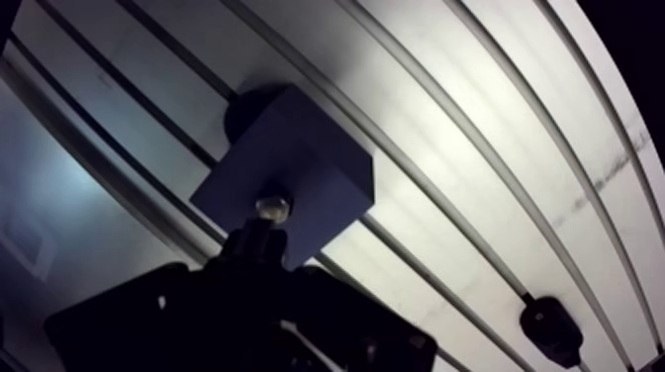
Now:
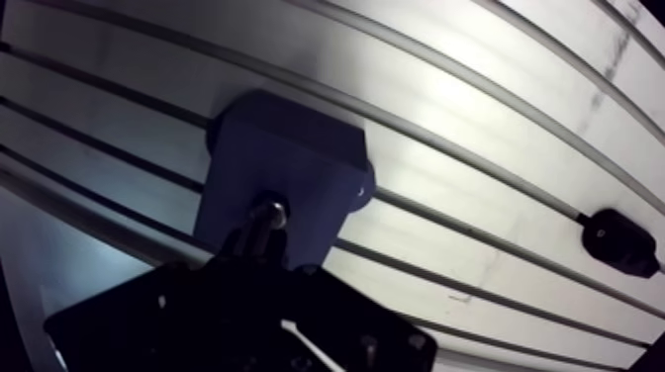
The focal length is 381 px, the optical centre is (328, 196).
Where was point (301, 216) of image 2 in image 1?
[301, 217]
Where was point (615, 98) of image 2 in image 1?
[595, 207]
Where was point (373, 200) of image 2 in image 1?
[356, 222]
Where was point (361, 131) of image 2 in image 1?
[370, 157]
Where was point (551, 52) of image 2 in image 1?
[558, 150]
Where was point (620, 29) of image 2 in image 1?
[624, 151]
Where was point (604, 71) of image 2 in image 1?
[595, 182]
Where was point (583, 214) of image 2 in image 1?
[530, 294]
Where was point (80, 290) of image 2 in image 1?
[40, 203]
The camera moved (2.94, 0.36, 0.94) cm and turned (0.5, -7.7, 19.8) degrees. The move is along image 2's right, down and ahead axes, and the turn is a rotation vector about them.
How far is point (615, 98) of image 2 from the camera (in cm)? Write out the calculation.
Match in image 1: (595, 207)
Lens distortion: too large to triangulate
Estimated depth ≈ 21.9 cm
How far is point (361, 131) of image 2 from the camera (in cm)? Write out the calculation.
Match in image 1: (370, 157)
Lens distortion: small
With the camera's turn undone = (370, 157) rotated by (-0.5, 7.7, -19.8) degrees = (406, 138)
Parallax in x = 406 − 361 = 45 px
Pixels from centre = 406 − 328 = 78 px
Depth = (focal length × move right − pixels from centre × move ahead) / parallax = (381 × 2.94 − 78 × 0.94) / 45 = (1120.14 − 73.32) / 45 = 1046.82 / 45 = 23.3 cm
